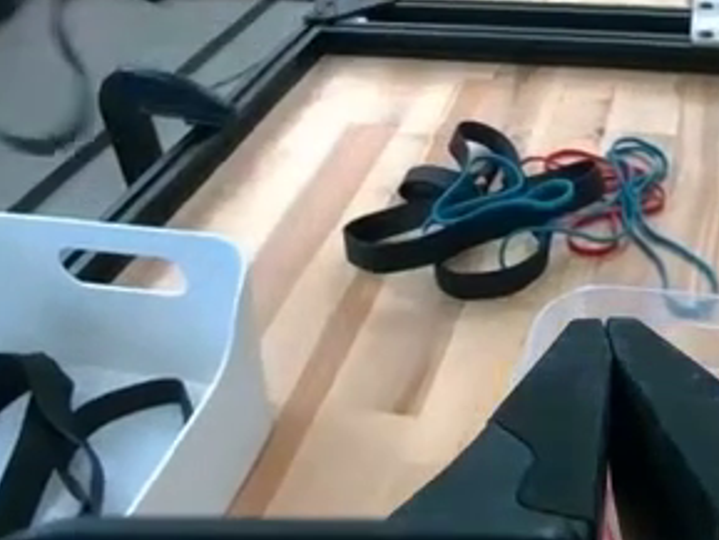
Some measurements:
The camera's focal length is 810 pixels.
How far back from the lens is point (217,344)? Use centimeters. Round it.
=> 35
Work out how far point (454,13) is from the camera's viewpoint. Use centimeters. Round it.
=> 64
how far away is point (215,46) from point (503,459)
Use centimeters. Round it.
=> 308
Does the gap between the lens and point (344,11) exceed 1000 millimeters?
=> no
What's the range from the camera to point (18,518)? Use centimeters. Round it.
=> 32
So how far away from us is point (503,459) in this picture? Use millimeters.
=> 67
